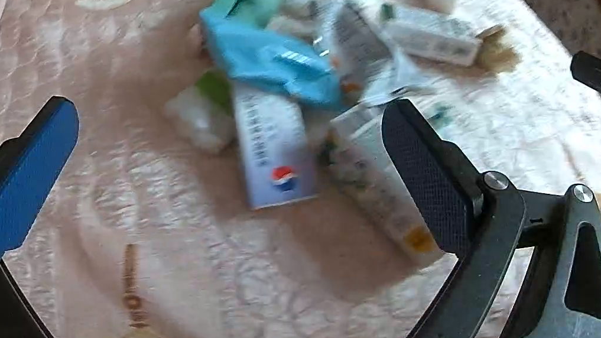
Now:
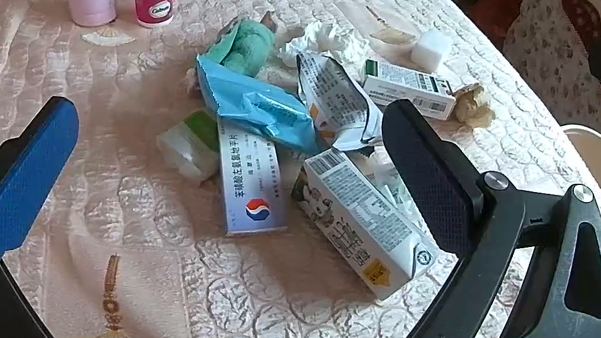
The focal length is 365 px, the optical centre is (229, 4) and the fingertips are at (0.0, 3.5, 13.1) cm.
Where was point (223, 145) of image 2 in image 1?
[238, 108]
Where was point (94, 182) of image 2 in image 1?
[101, 163]
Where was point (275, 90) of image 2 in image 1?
[289, 42]
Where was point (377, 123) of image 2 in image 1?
[405, 74]
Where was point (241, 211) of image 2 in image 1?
[265, 182]
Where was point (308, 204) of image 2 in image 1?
[338, 167]
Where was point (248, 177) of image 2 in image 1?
[271, 142]
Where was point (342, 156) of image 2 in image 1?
[372, 112]
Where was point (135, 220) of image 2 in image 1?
[149, 201]
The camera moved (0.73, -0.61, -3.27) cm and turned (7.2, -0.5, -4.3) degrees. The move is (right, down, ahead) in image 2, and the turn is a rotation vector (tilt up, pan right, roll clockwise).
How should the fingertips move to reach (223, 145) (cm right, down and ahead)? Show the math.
In image 1: (238, 108)
Lens distortion: too large to triangulate
Depth by eye ≈ 26.7 cm
Right of the camera ≈ -0.5 cm
Down from the camera ≈ 10.9 cm
From the fingertips = (right, down, depth) - fingertips = (-0.5, 10.9, 26.7) - (0.0, 3.5, 13.1) = (-0.5, 7.4, 13.6) cm
Between the fingers? no
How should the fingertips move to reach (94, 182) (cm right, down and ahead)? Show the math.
In image 1: (101, 163)
Lens distortion: too large to triangulate
Depth by eye ≈ 25.7 cm
Right of the camera ≈ -11.0 cm
Down from the camera ≈ 14.6 cm
From the fingertips = (right, down, depth) - fingertips = (-11.0, 14.6, 25.7) - (0.0, 3.5, 13.1) = (-11.0, 11.1, 12.6) cm
Between the fingers? no
